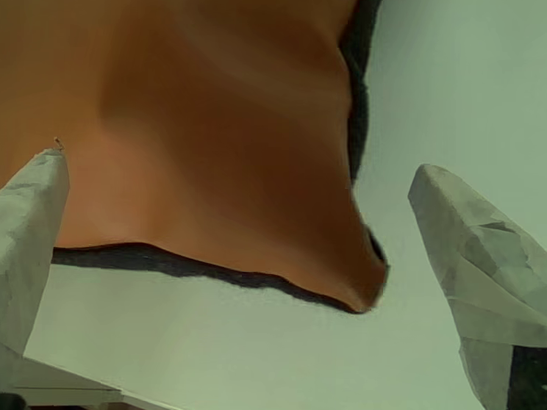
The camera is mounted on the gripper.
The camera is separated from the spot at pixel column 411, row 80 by 8.7 inches.
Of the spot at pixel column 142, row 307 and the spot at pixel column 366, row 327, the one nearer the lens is the spot at pixel column 366, row 327.
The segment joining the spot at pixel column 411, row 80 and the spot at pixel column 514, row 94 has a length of 1.6 inches.
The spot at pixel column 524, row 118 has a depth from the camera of 7.8 inches.
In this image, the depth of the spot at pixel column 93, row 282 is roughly 10.5 inches.
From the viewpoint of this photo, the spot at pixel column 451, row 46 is 8.7 inches away.
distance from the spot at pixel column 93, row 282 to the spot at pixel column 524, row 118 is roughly 8.9 inches
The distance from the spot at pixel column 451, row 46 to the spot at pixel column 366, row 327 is 5.0 inches.
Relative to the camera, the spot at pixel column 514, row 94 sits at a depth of 8.0 inches.
